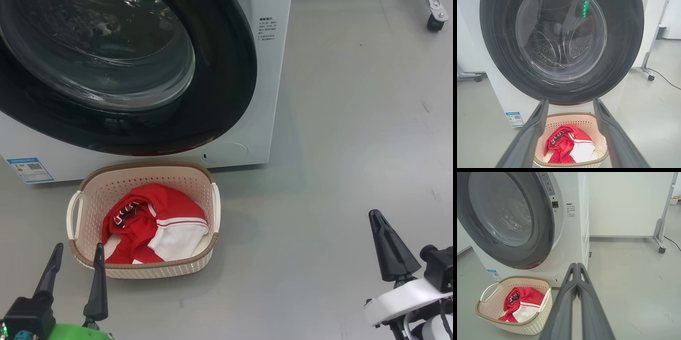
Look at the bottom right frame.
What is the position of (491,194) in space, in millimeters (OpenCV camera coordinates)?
(-315, -252, 483)

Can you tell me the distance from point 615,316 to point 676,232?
1294mm

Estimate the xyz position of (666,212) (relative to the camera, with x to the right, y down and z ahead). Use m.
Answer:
(0.765, -0.342, 0.876)

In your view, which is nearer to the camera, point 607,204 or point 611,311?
point 611,311

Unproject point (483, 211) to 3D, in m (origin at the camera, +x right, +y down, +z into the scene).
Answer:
(-0.381, -0.197, 0.527)

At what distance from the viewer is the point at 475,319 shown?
578 millimetres

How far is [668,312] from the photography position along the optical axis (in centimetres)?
49.3

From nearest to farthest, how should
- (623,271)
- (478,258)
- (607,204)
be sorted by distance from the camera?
(623,271), (607,204), (478,258)

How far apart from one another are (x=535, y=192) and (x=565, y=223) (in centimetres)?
14.7

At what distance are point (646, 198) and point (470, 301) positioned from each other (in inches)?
55.68

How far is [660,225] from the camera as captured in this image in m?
0.935

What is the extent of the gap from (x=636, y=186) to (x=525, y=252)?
36.29 inches

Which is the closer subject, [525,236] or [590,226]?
[525,236]

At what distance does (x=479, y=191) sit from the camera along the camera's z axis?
1.577ft

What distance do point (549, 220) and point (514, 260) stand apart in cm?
27.9

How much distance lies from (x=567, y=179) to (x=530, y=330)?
0.567 m

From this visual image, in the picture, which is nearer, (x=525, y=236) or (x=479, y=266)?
(x=525, y=236)

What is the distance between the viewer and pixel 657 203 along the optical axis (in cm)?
87.1

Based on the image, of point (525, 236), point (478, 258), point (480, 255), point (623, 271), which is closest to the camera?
point (525, 236)

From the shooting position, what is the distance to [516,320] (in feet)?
1.576

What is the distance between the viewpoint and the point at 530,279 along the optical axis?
58.8 centimetres

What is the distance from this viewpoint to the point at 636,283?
668 mm

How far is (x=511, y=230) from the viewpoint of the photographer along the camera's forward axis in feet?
1.828
